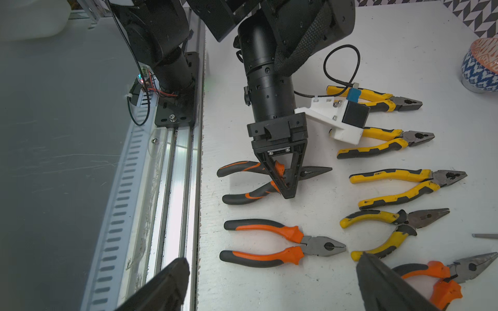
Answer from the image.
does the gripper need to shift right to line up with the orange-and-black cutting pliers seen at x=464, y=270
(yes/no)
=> Yes.
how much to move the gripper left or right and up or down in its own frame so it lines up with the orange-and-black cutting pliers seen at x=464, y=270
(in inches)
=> 9.8 in to the right, 4.7 in down.
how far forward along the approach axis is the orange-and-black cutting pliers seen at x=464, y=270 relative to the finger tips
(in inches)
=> 3.0 in.
